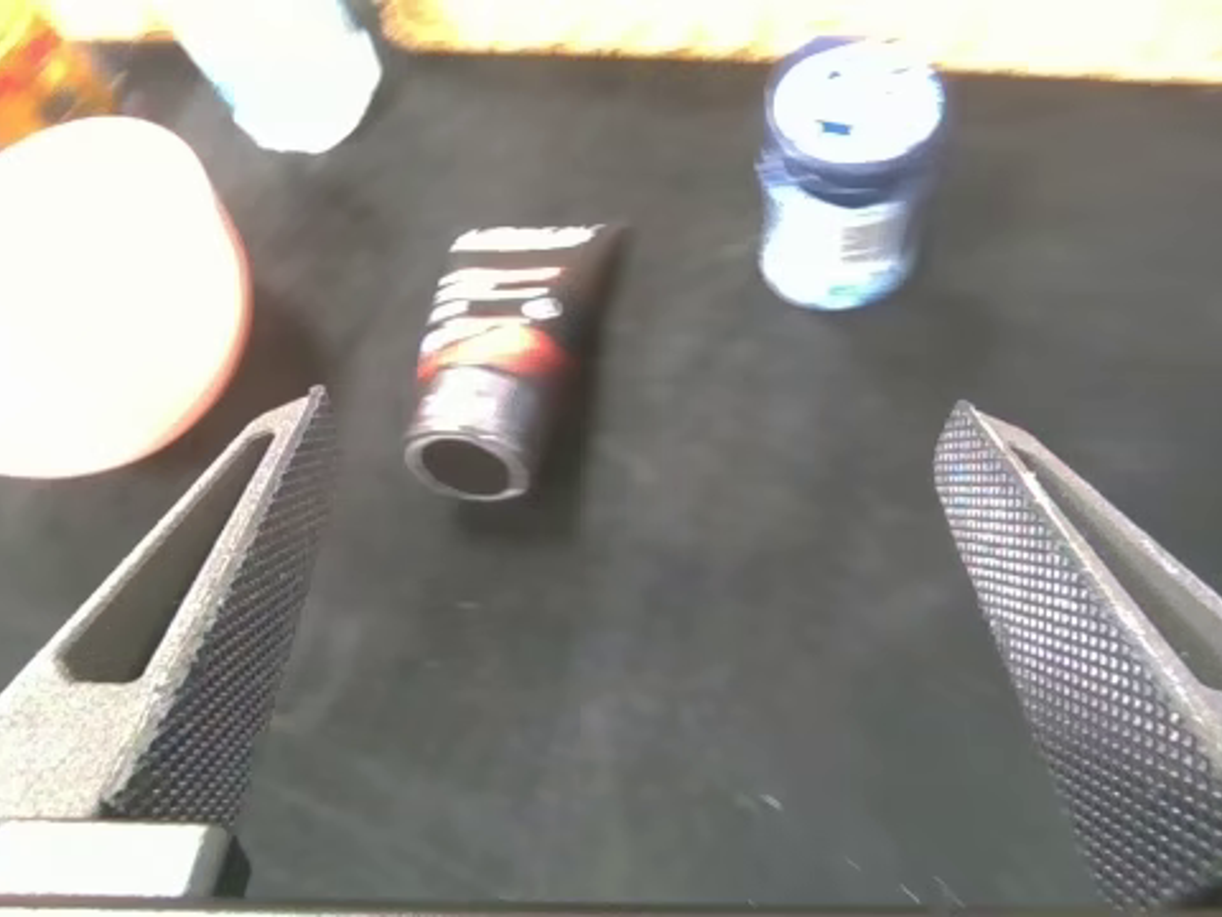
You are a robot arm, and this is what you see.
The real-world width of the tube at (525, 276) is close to 0.058 m.
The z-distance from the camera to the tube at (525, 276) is 0.326 m.
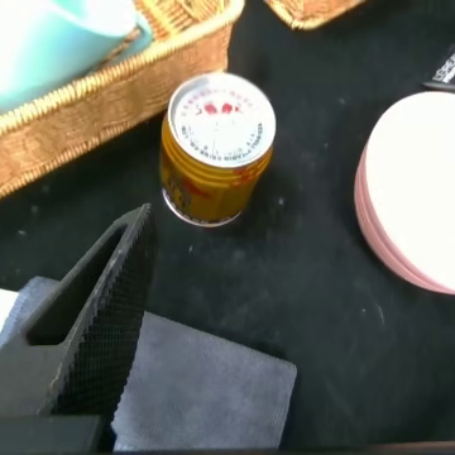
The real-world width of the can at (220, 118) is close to 0.060 m.
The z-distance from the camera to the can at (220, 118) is 0.223 m.
